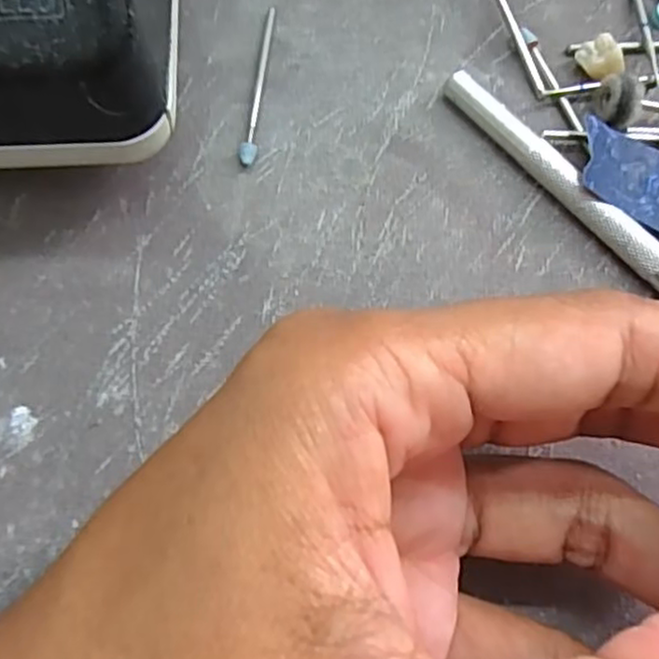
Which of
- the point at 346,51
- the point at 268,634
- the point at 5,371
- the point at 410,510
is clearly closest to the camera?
the point at 268,634

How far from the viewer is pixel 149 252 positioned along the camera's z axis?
16.2 cm

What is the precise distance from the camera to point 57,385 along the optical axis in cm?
15.4

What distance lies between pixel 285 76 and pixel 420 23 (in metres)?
0.039

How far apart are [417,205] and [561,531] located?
79 millimetres

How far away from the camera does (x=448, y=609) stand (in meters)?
0.123

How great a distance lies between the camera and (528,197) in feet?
0.553

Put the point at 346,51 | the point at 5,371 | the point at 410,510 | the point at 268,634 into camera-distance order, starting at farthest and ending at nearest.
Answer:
the point at 346,51, the point at 5,371, the point at 410,510, the point at 268,634

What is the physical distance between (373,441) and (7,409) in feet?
0.312

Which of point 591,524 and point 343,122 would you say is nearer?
point 591,524

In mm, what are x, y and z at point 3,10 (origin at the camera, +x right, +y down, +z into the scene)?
(-54, -53, 112)

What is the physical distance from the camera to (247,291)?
0.160 meters

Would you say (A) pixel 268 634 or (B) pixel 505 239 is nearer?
(A) pixel 268 634

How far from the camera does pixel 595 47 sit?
0.172 meters

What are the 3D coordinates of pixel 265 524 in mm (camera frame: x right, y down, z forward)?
(-8, 23, 87)

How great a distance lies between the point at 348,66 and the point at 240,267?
61 mm

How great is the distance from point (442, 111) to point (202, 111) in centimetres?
6.1

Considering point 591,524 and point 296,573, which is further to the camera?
point 591,524

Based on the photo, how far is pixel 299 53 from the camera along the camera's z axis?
0.177 meters

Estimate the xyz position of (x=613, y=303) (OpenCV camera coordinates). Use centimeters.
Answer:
(4.2, -0.4, 10.3)

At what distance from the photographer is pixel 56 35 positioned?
0.377 feet

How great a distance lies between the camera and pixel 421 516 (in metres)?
0.120
